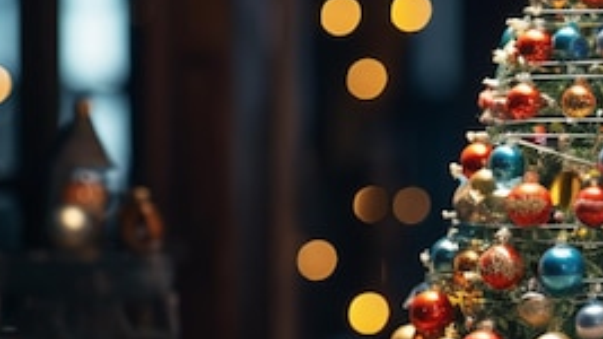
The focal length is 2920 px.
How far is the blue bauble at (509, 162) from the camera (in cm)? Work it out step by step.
Edge pixels: (507, 144), (507, 186)
Physical size ≈ 6.5 cm
Size in the image = 186 - 144 = 42 px
Distance from the camera = focal length · physical size / size in the image = 2920 · 6.5 / 42 = 451.9 cm
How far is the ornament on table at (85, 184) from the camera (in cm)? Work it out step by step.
Edge pixels: (85, 98), (71, 252)
Physical size ≈ 28.6 cm
Size in the image = √((85 - 71)² + (252 - 98)²) = 155 px
Distance from the camera = focal length · physical size / size in the image = 2920 · 28.6 / 155 = 538.8 cm
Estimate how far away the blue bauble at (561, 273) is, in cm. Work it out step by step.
Edge pixels: (562, 243), (562, 296)
Physical size ≈ 7.8 cm
Size in the image = 296 - 243 = 53 px
Distance from the camera = focal length · physical size / size in the image = 2920 · 7.8 / 53 = 429.7 cm
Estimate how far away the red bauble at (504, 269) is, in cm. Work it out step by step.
Edge pixels: (501, 243), (501, 290)
Physical size ≈ 7.1 cm
Size in the image = 290 - 243 = 47 px
Distance from the camera = focal length · physical size / size in the image = 2920 · 7.1 / 47 = 441.1 cm
